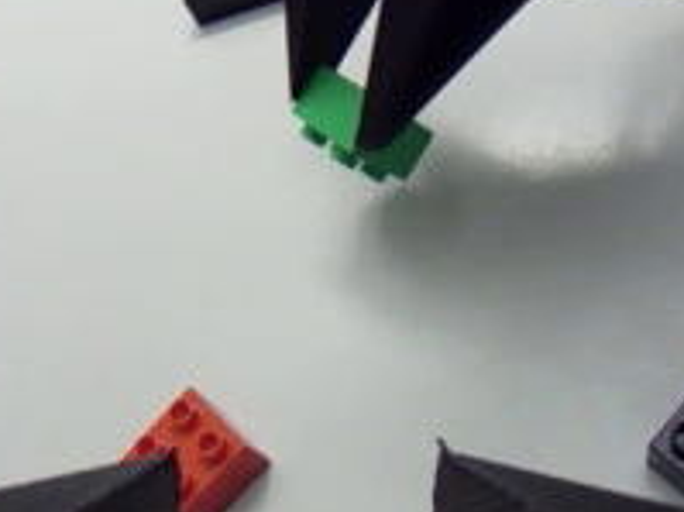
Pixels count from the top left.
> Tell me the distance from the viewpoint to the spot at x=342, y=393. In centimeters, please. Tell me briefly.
25.0 centimetres, roughly.
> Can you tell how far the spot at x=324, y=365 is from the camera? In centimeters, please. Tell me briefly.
That's 25.7 centimetres.
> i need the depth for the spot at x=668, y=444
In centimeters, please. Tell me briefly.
About 18.9 centimetres from the camera.
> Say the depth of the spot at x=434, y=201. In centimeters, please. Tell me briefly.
27.5 centimetres or so.
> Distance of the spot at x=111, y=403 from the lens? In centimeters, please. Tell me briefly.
Depth: 27.8 centimetres.
